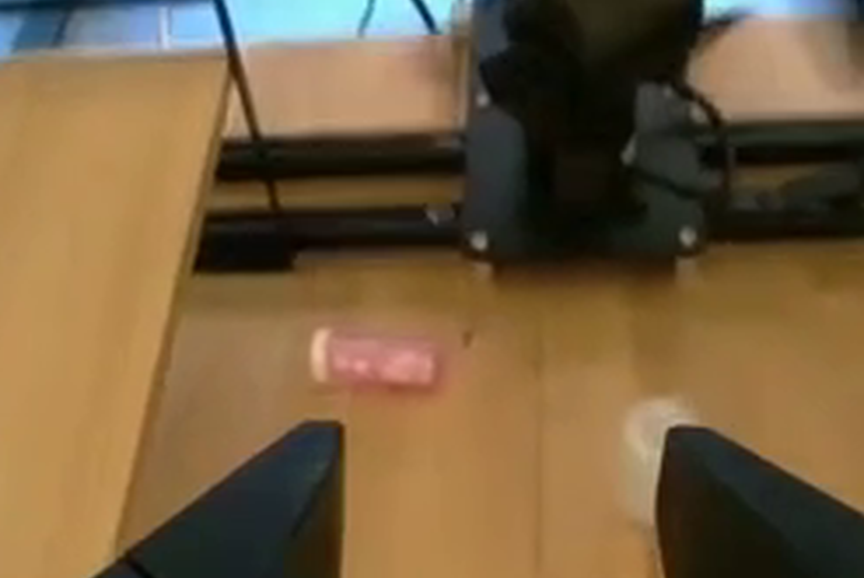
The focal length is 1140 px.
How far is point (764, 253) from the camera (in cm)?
59.5
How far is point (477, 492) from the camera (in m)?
0.53
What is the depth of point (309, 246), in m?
0.63
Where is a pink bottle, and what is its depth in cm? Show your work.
Position in the image: (379, 359)
Opposite edges: (308, 354), (437, 362)
Span in the image = √((437 − 308)² + (362 − 354)²) = 129 px
Real span ≈ 6.7 cm
Distance = focal length × real span / span in the image = 1140 × 6.7 / 129 = 59.2 cm
